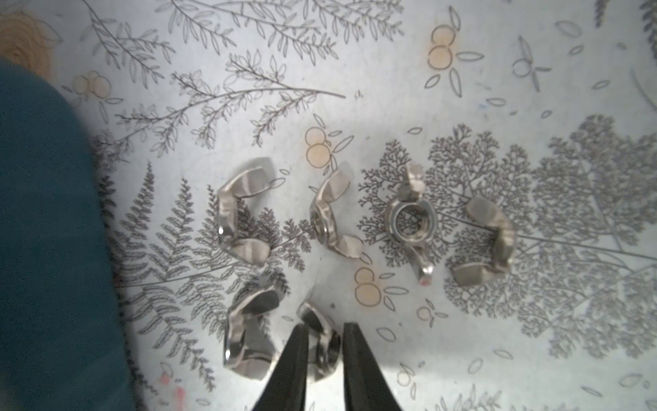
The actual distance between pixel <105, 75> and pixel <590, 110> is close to 0.20 m.
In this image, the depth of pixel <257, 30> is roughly 0.10 m.
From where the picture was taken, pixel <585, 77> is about 0.09 m away.
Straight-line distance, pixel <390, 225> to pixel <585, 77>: 0.09 m.
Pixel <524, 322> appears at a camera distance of 0.09 m.
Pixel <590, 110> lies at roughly 0.09 m from the camera.
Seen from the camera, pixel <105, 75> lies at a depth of 0.10 m.
